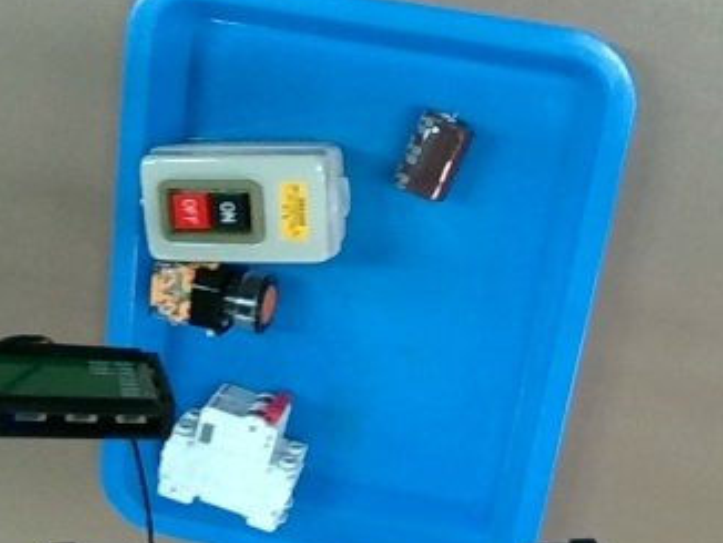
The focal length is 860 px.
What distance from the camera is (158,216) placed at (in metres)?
0.447

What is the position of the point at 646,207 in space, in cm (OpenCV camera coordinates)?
(15.3, -3.5, 45.7)

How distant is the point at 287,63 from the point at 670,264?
236 mm

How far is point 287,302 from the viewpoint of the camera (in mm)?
506

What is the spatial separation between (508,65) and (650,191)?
10.1 cm

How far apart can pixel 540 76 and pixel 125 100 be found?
0.220m

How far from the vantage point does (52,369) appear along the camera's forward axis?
0.377 meters

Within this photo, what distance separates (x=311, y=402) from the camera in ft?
1.715

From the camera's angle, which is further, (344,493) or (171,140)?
(344,493)

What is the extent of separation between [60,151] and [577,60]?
11.64 inches

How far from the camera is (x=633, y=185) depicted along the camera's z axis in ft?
1.492

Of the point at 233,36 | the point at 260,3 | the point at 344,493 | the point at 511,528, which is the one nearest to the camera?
the point at 260,3

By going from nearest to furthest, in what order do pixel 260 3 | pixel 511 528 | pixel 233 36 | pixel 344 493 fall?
pixel 260 3
pixel 233 36
pixel 511 528
pixel 344 493

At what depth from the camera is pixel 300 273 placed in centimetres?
50.0

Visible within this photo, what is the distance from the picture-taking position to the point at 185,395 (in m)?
0.535

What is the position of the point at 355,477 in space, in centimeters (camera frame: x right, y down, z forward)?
(-0.3, 12.7, 53.2)

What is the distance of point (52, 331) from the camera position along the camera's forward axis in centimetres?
53.8

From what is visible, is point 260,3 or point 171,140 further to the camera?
point 171,140

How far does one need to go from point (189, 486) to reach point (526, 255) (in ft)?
0.781

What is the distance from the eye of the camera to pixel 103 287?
0.523 m

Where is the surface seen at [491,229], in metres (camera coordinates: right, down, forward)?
(0.072, -0.023, 0.473)

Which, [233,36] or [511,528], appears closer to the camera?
[233,36]

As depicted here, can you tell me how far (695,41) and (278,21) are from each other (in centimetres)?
21.4
